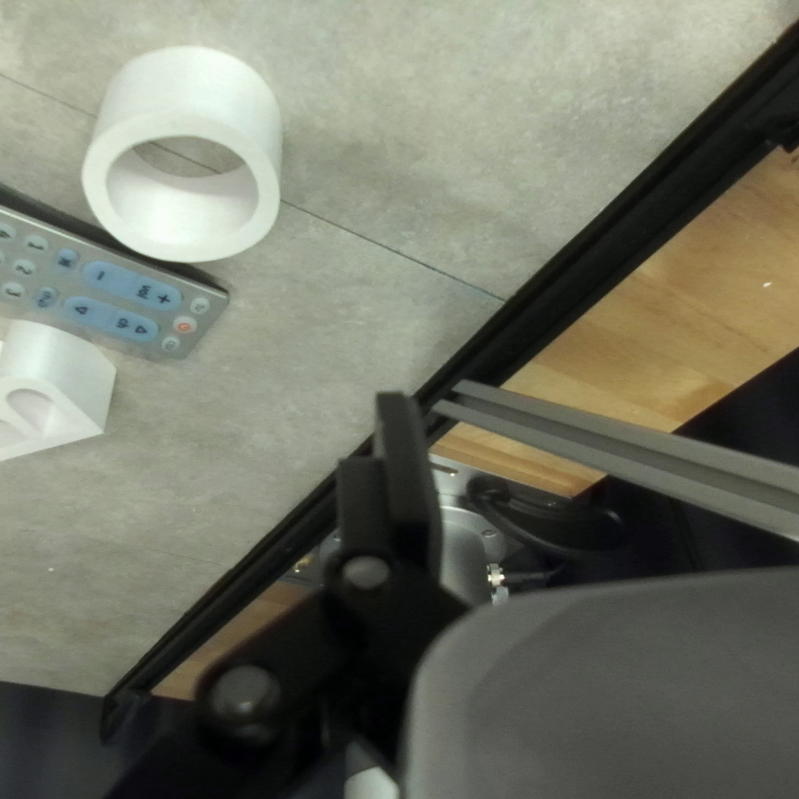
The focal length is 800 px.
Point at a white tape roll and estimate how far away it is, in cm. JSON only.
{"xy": [183, 92], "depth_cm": 25.3}
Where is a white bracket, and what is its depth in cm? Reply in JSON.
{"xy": [35, 378], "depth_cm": 34.5}
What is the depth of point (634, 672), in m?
0.08
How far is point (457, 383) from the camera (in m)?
0.39
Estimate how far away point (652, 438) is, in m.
0.28
